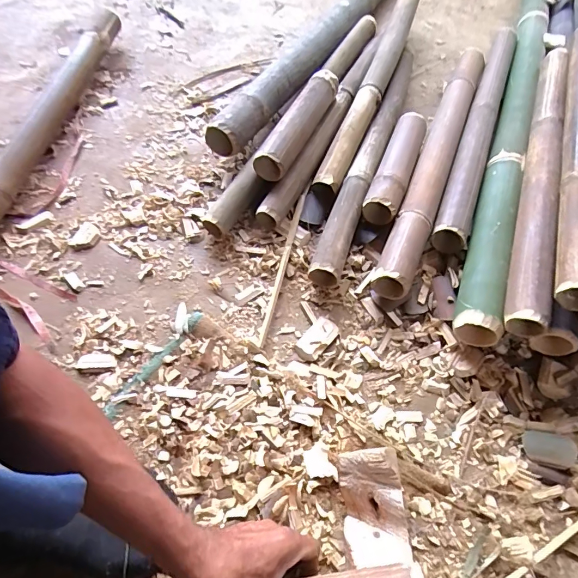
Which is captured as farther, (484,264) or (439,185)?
(439,185)

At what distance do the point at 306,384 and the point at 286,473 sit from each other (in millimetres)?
116

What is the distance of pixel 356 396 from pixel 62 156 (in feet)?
2.139

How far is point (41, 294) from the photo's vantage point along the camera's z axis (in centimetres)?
61.2

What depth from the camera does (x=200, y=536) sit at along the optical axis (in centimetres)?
34.8

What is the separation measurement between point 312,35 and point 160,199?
46.8 centimetres

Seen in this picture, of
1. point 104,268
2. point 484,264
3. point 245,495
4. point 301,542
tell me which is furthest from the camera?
point 104,268

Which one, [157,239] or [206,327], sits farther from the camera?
[157,239]

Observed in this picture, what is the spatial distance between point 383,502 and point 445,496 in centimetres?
9.2

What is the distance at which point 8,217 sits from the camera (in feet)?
2.193

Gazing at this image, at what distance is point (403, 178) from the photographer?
66.7 cm

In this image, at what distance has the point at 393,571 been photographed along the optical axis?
370 millimetres

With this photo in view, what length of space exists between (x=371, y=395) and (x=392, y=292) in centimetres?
15.3

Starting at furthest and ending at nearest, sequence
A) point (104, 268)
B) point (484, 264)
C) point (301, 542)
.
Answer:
point (104, 268) → point (484, 264) → point (301, 542)

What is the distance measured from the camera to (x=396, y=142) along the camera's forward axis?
2.326 ft

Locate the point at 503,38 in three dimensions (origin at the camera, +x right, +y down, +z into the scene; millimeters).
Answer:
(475, -553, 873)

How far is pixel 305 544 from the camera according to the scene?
40.0cm

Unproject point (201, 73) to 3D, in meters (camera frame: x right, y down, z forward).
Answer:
(-0.186, -0.459, 0.873)

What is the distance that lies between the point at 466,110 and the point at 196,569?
82.5 cm

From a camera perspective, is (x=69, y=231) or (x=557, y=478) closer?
(x=557, y=478)

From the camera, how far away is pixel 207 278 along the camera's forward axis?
635mm

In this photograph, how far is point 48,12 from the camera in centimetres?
93.5

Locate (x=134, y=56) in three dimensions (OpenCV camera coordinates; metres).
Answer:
(-0.327, -0.494, 0.877)
